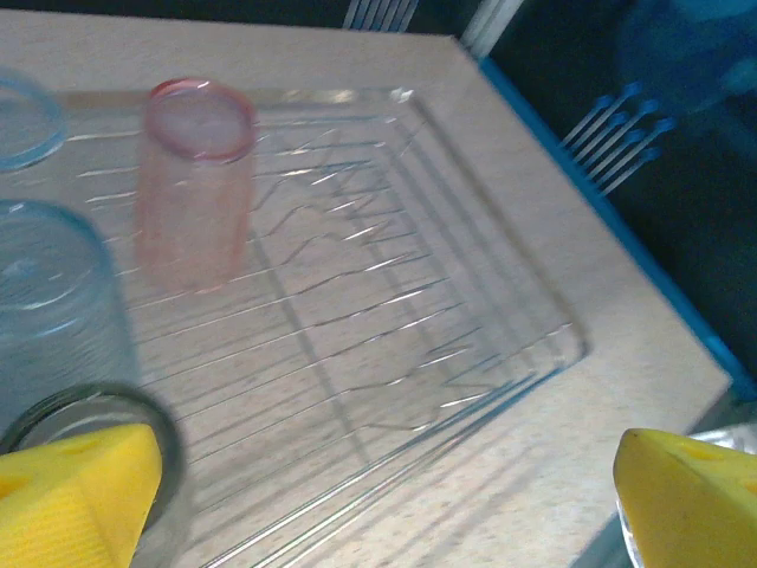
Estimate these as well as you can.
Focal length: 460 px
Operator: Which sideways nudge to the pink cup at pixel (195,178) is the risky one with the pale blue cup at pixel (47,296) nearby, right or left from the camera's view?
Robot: left
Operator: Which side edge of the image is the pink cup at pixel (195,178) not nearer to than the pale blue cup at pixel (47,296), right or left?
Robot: left
